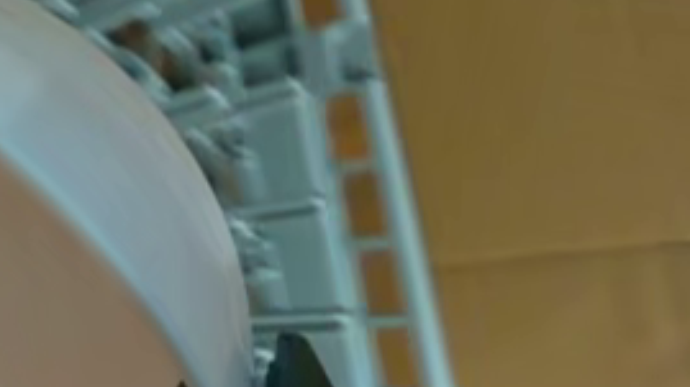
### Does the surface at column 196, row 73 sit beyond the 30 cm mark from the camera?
Yes

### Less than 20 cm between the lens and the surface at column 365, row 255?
No

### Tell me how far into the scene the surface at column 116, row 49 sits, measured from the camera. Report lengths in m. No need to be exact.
0.39 m

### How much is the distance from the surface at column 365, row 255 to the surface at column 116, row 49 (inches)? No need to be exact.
6 in

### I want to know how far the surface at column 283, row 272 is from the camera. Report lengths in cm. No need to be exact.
44 cm

